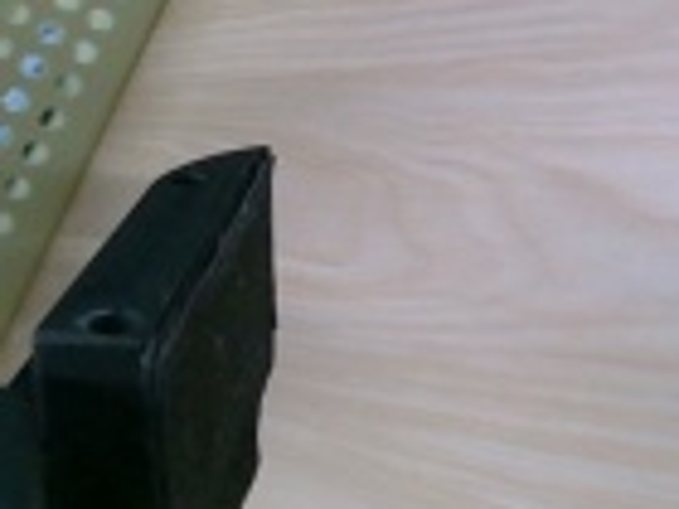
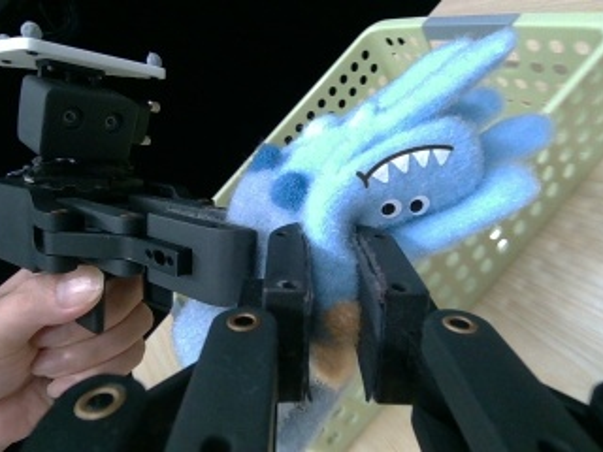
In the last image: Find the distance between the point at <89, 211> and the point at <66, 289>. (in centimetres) 3.0 centimetres
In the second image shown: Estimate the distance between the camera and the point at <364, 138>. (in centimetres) 9.4 centimetres
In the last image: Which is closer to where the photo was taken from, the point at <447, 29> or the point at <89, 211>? the point at <89, 211>
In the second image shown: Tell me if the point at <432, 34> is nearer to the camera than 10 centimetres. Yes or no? no
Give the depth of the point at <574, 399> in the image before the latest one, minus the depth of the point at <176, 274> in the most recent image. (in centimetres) 8.3 centimetres
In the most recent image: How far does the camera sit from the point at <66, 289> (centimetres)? 14.1 centimetres
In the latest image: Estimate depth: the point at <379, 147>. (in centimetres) 9.0 centimetres
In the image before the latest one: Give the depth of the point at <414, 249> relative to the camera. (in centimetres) 26.0 centimetres
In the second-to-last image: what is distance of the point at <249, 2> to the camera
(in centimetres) 38.9 centimetres
